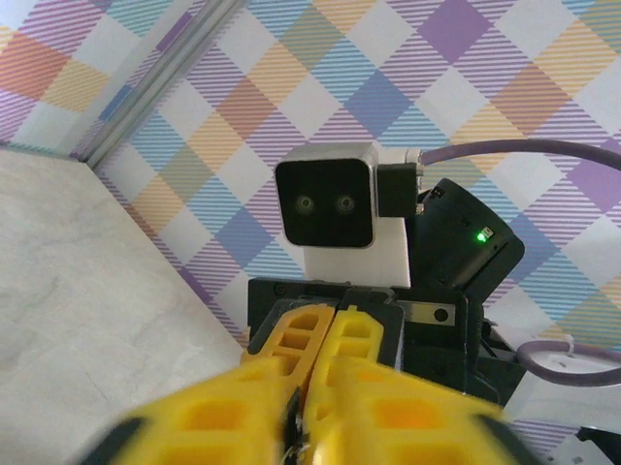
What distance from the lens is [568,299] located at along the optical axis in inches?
24.93

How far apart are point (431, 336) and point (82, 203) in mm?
633

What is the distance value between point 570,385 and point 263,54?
68.3 cm

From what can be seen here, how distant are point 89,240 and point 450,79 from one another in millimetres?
642

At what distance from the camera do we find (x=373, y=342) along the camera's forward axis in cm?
12.9

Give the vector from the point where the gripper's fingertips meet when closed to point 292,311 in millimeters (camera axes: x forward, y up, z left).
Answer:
(56, 5, 6)

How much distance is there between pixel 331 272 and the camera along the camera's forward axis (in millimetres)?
189

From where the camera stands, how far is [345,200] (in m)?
0.160

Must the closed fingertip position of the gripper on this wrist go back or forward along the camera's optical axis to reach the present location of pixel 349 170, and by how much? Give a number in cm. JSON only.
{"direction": "forward", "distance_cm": 6.1}

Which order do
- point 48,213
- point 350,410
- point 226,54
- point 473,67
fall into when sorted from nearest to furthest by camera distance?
point 350,410 → point 48,213 → point 473,67 → point 226,54

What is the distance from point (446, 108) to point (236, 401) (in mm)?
684

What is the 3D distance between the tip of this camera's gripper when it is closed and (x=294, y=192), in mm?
90

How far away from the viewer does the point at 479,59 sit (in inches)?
25.11

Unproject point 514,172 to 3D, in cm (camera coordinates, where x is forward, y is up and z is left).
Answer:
(63.7, 10.3, -35.3)

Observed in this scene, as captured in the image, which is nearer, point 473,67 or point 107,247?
point 107,247

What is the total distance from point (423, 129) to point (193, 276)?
20.38 inches

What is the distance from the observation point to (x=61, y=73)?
0.592m

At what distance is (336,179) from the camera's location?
0.157 m

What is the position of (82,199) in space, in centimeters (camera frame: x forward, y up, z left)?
(63.8, 5.9, 37.5)

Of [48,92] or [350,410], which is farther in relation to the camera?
[48,92]

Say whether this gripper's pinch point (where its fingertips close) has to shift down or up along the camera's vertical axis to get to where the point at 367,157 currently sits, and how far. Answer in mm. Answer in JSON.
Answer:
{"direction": "up", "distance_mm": 66}

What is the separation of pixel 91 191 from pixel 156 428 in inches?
28.41

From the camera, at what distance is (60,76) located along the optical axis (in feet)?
1.947

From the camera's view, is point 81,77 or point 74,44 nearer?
point 74,44

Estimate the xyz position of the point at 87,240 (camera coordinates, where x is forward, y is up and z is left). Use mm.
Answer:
(570, -10, 327)

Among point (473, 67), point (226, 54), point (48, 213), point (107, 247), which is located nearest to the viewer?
point (48, 213)

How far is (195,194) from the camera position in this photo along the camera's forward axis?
0.757 meters
